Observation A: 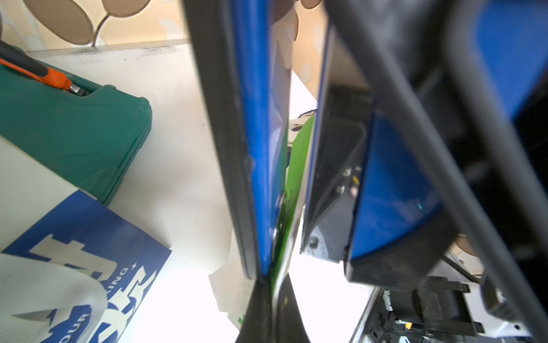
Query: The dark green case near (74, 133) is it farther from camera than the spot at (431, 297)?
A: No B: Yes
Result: A
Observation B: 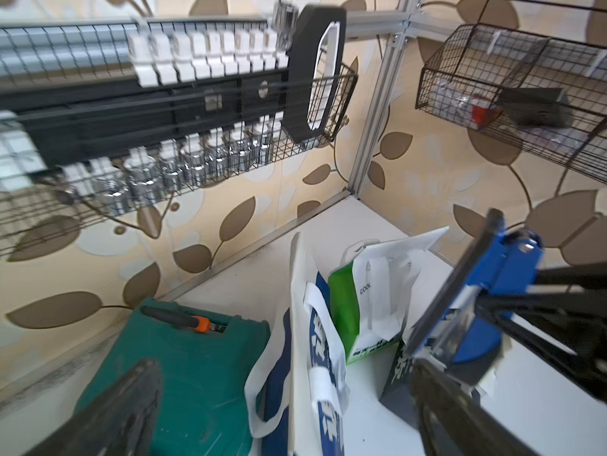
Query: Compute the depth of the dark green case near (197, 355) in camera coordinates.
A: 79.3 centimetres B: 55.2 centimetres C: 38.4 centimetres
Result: C
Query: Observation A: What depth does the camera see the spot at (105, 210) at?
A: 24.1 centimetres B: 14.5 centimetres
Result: B
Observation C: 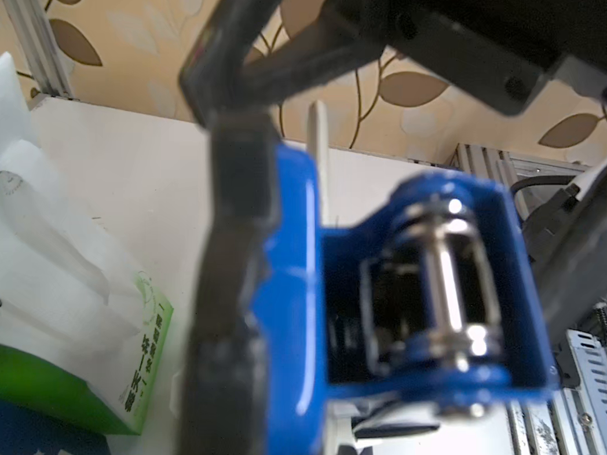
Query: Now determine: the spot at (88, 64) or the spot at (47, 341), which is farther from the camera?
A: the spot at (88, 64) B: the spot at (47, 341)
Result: A
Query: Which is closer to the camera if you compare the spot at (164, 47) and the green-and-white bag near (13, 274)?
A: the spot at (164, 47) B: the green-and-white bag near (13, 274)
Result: B
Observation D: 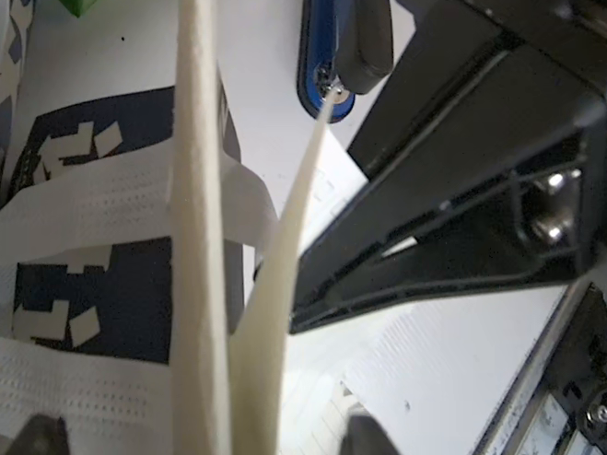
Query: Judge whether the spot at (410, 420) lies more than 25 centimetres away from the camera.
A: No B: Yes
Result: B
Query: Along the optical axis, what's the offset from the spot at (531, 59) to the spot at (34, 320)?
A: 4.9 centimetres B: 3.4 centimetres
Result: A
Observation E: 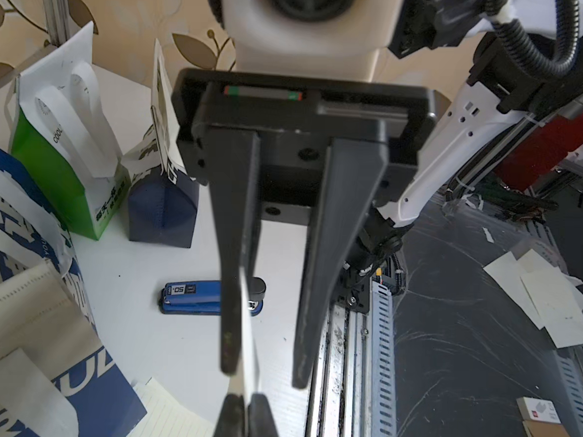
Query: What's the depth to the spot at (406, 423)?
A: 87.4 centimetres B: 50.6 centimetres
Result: B
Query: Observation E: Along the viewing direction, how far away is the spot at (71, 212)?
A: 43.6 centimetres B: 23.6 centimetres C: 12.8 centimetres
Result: A
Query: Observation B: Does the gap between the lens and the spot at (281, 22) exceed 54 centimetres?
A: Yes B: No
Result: B
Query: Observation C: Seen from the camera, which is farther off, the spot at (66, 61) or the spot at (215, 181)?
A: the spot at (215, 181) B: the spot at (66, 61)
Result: B
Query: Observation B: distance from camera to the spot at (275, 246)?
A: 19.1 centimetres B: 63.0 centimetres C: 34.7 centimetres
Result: B
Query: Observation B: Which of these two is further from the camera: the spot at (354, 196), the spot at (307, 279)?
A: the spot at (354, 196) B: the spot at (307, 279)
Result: A
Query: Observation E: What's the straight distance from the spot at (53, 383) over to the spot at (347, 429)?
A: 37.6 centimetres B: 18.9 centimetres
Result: A
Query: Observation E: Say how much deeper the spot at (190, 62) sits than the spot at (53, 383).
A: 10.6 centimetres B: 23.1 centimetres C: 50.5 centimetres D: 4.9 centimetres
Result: C
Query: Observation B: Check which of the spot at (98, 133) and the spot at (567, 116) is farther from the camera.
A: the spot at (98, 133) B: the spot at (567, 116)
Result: B
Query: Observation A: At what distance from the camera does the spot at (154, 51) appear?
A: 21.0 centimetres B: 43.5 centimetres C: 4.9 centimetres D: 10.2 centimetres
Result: B
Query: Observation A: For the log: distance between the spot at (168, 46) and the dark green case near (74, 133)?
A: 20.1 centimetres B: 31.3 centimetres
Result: B
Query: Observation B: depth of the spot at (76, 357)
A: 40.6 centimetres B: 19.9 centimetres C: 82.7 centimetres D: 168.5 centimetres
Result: A
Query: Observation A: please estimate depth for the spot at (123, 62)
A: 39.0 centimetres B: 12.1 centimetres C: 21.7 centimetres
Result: A
